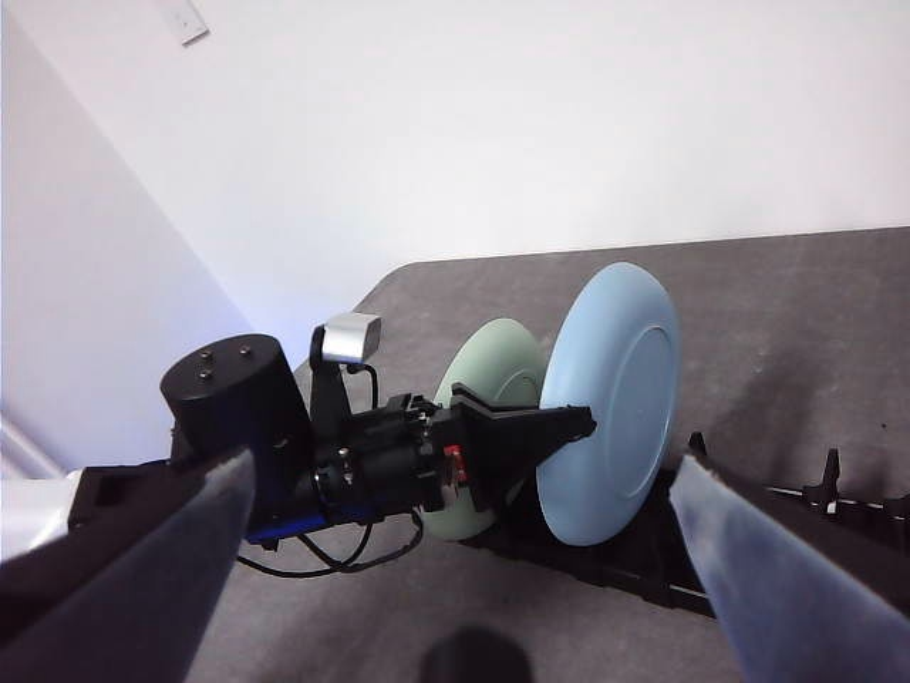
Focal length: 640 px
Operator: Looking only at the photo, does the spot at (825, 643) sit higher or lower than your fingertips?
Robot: lower
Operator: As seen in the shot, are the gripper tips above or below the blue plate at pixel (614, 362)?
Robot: below
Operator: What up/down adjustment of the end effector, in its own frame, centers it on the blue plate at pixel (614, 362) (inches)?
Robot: down: 3.3 inches
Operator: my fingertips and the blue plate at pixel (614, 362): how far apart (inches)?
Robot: ~10.9 inches
